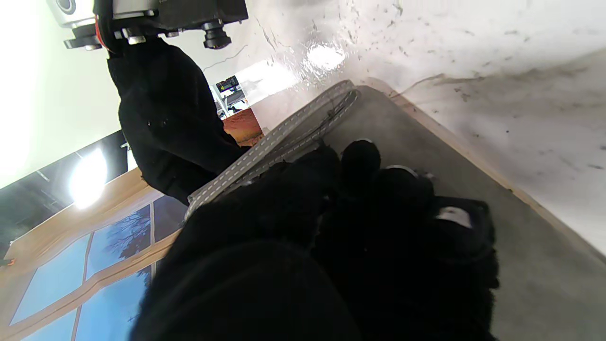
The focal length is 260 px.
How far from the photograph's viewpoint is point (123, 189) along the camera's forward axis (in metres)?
1.080

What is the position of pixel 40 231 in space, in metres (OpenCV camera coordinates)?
(-1.040, 0.234, 1.011)

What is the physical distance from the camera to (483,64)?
0.431 feet

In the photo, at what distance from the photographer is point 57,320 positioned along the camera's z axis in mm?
668

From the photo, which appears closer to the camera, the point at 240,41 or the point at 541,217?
the point at 541,217

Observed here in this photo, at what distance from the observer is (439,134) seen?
0.582 ft

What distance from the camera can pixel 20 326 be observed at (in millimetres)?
686

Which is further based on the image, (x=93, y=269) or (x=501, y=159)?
(x=93, y=269)

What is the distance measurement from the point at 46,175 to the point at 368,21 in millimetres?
4199

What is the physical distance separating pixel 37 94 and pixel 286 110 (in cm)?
92.1

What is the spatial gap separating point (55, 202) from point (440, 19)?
4122 millimetres

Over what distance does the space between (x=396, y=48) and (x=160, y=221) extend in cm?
91.1

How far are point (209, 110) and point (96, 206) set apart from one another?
116.0 centimetres

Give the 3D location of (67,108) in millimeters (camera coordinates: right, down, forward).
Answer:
(-850, -234, 928)

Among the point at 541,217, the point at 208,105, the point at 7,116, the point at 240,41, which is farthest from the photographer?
the point at 7,116

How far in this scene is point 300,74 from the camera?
338 millimetres

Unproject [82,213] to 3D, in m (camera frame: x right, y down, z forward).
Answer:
(-0.883, 0.164, 1.029)

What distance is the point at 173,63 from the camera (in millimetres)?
178

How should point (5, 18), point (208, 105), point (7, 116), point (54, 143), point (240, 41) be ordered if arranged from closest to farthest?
point (208, 105) < point (240, 41) < point (5, 18) < point (7, 116) < point (54, 143)

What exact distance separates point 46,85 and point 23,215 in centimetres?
280.0

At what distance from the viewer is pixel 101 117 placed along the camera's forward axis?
3.416 ft

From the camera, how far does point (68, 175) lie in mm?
3244

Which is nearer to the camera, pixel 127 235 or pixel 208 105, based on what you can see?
pixel 208 105
